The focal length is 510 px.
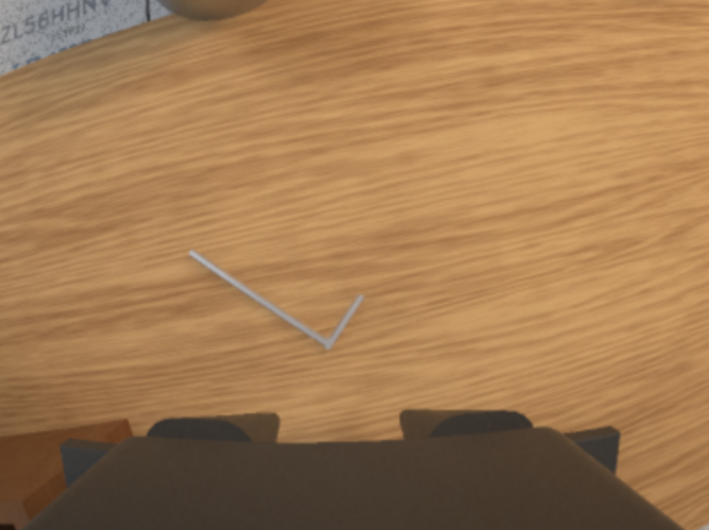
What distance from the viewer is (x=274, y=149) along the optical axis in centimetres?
18.1

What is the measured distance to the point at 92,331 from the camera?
0.182 m

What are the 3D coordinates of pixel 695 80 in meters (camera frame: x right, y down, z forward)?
(0.155, -0.081, 0.184)

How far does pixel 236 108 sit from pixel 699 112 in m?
0.199

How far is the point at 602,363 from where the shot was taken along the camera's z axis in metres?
0.187

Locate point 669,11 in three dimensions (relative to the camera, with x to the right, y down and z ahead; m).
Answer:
(0.146, -0.114, 0.182)

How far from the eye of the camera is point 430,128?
182 millimetres

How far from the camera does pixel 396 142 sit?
7.16 inches

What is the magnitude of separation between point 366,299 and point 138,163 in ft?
0.331

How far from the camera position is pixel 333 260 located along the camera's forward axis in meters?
0.183

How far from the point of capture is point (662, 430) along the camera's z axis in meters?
0.189

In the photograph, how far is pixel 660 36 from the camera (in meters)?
0.183
